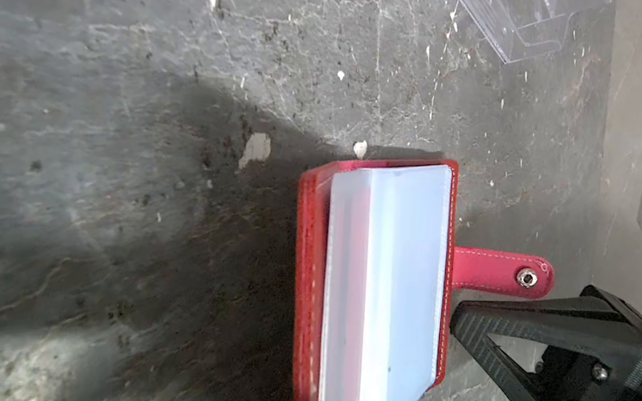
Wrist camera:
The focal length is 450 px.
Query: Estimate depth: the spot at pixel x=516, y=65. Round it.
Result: ~12 inches.
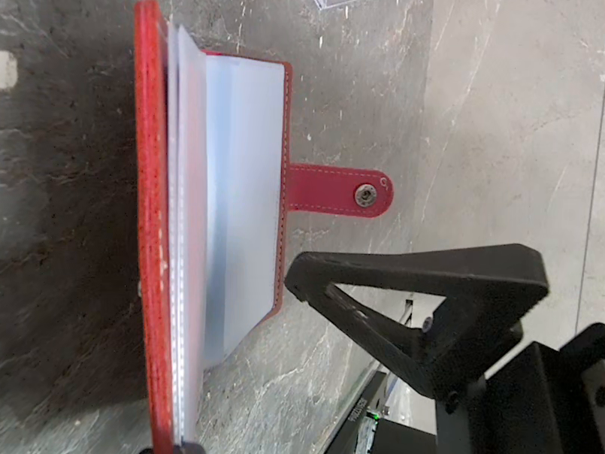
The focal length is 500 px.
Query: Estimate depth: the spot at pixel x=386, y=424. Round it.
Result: ~17 inches.
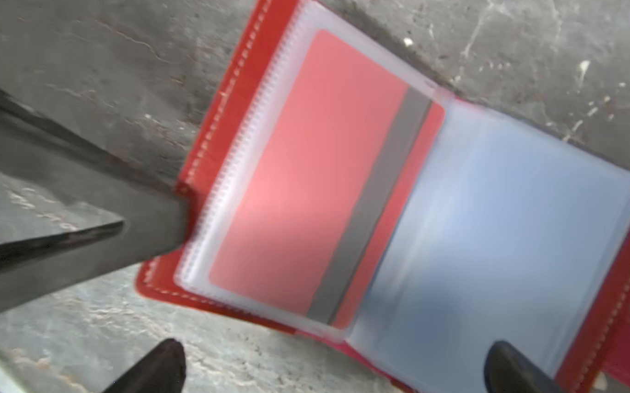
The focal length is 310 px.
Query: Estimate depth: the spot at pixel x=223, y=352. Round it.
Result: ~6 inches.
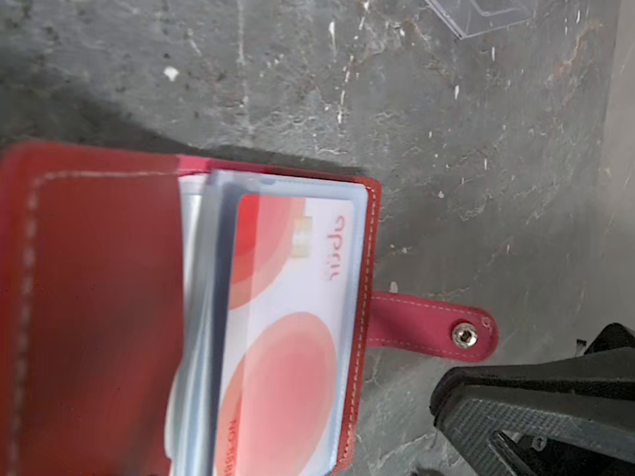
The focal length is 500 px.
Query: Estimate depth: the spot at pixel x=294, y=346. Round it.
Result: ~6 inches.
